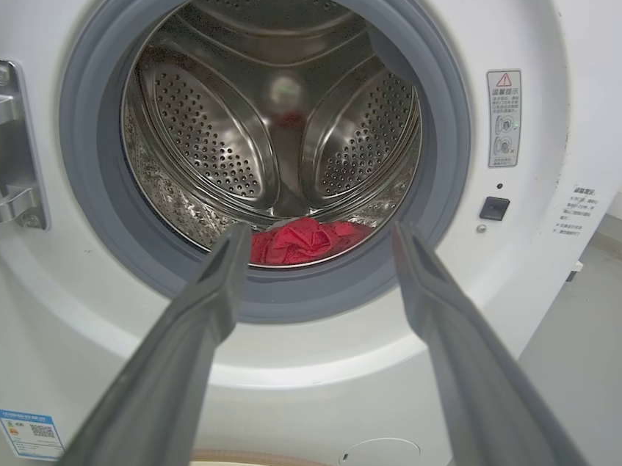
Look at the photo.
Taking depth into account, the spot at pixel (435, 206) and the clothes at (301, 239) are 0.193 m apart.
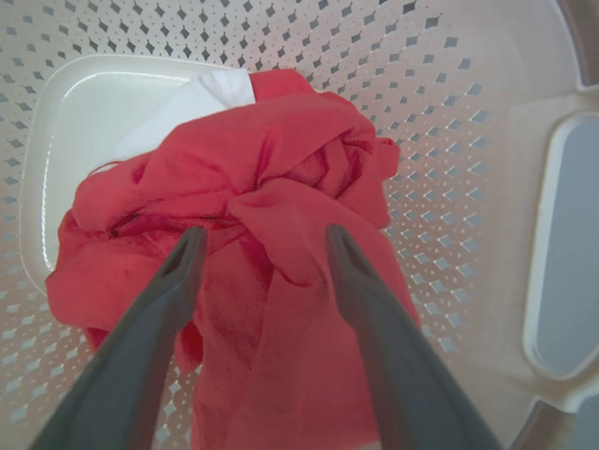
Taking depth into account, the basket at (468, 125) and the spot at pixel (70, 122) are 0.265 m apart.
